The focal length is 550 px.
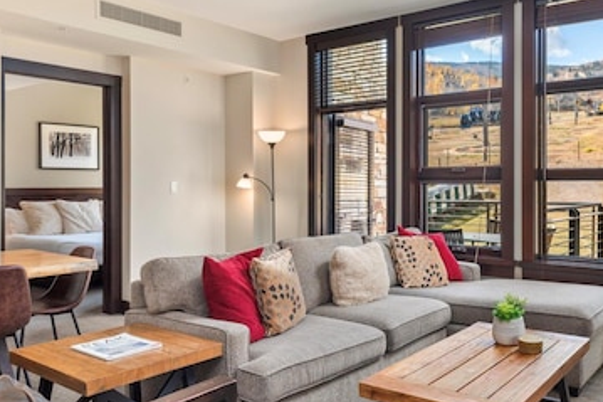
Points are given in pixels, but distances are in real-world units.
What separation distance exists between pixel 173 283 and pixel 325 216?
2.92 meters

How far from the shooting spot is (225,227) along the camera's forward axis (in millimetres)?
6124

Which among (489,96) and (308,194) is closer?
(489,96)

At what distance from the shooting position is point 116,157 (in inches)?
211

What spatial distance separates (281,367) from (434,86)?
127 inches

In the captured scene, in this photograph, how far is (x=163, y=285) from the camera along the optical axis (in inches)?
110

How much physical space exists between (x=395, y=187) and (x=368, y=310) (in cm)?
193

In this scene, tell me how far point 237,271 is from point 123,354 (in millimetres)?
702

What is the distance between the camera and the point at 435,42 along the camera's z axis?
4643mm

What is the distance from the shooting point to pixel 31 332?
4.90 metres

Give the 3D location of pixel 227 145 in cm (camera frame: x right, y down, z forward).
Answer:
(-77, -60, 605)

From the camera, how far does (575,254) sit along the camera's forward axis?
401cm

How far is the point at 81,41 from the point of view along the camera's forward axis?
15.5 ft

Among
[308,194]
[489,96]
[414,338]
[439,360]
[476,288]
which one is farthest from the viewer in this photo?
[308,194]

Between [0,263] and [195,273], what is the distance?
150 centimetres

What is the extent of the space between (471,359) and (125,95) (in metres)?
4.18

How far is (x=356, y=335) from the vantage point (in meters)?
2.72

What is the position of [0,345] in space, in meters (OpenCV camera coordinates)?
(-1.61, 0.78, 3.25)

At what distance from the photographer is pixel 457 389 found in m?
1.92

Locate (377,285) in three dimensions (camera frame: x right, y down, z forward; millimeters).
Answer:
(489, 532, 3459)

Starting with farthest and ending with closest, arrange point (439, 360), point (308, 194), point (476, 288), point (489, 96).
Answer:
point (308, 194) > point (489, 96) > point (476, 288) > point (439, 360)

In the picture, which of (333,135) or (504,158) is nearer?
(504,158)

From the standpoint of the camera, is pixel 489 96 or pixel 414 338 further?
pixel 489 96
